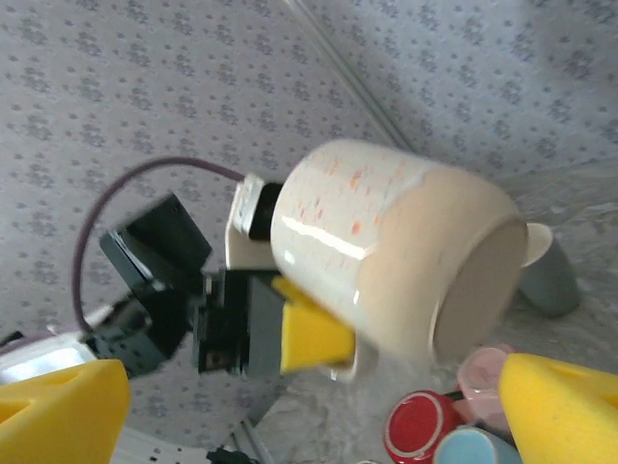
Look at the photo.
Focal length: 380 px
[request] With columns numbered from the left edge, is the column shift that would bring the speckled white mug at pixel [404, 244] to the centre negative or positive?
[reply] Negative.
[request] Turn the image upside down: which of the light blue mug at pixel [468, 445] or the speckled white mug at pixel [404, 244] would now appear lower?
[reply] The speckled white mug.
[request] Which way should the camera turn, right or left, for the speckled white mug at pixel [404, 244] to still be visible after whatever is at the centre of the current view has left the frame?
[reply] Right.
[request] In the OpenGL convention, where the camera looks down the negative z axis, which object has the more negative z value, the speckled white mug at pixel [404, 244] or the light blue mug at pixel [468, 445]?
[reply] The light blue mug.
